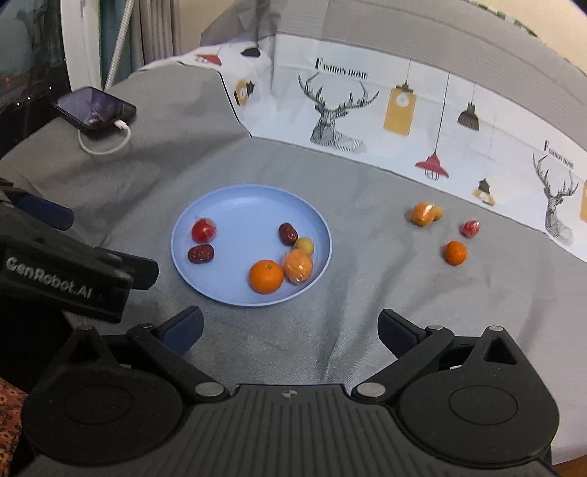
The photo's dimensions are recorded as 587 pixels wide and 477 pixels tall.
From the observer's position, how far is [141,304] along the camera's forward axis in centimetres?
26.8

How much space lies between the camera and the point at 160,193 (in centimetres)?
38.3

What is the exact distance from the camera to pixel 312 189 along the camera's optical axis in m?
0.450

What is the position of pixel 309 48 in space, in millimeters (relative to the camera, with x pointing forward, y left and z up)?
(528, -40, 472)

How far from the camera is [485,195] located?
1.613ft

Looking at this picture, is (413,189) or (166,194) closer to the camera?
(166,194)

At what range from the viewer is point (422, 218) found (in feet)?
1.316

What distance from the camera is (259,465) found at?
0.036 meters

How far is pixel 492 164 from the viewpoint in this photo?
490 millimetres

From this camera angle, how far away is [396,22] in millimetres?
445

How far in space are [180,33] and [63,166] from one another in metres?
0.942

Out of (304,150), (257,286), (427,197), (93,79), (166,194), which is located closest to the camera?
(257,286)

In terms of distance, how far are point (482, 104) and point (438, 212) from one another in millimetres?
341

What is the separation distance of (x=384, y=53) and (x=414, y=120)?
17.9 centimetres

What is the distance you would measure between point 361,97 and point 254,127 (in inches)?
10.12

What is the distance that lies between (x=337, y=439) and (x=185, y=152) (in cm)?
44.6

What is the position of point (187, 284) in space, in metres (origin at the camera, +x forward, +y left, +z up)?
(0.294, 0.119, -0.043)

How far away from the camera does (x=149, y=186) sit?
1.190 ft

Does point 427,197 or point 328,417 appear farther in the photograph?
point 427,197

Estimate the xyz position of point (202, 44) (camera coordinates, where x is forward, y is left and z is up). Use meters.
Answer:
(0.644, 0.279, 0.630)

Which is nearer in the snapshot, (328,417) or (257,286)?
(328,417)

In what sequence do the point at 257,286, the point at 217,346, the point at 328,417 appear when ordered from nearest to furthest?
the point at 328,417, the point at 217,346, the point at 257,286

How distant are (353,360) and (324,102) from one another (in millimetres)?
553
